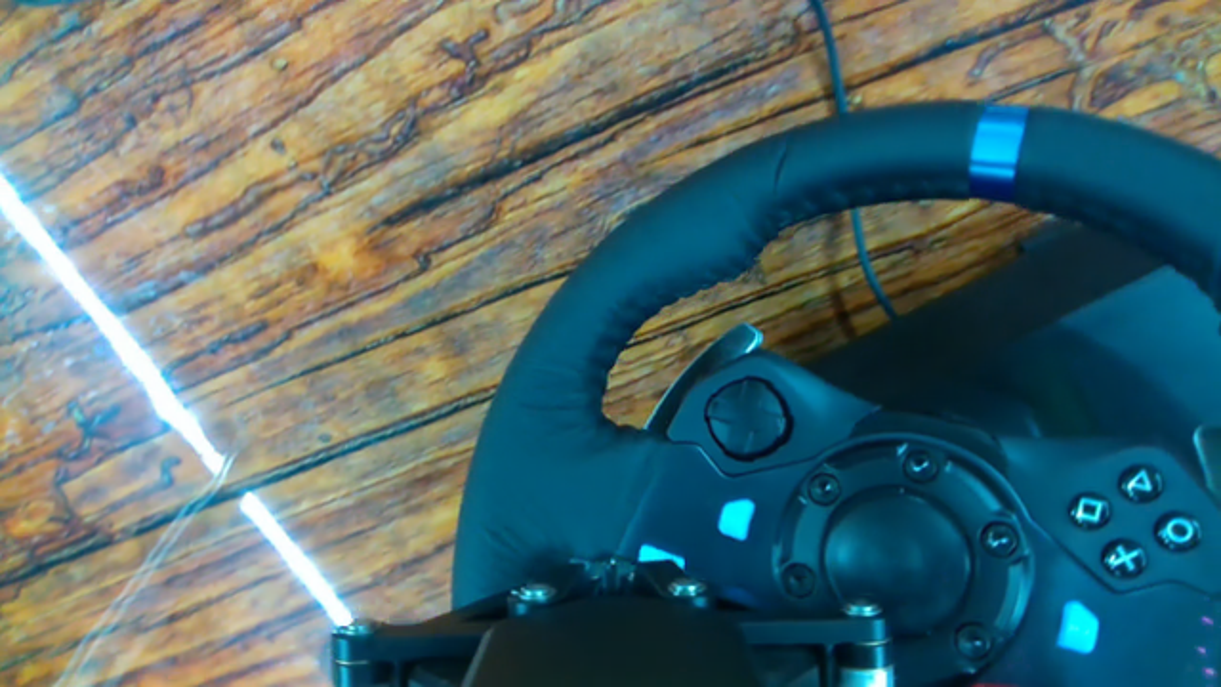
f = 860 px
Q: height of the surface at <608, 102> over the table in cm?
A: Its height is 0.0 cm.
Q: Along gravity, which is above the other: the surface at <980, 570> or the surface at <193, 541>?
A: It's the surface at <980, 570>.
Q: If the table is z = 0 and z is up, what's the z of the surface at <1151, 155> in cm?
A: It's 12.4 cm up.
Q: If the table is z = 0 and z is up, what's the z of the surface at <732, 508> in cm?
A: It's 14.0 cm up.
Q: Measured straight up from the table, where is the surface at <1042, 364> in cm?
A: It's 8.4 cm up.
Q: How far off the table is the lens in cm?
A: The camera is at 35.3 cm.
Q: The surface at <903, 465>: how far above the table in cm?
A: Its height is 14.9 cm.
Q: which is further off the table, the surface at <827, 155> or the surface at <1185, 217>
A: It's the surface at <1185, 217>.
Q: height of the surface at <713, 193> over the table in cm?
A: Its height is 8.4 cm.
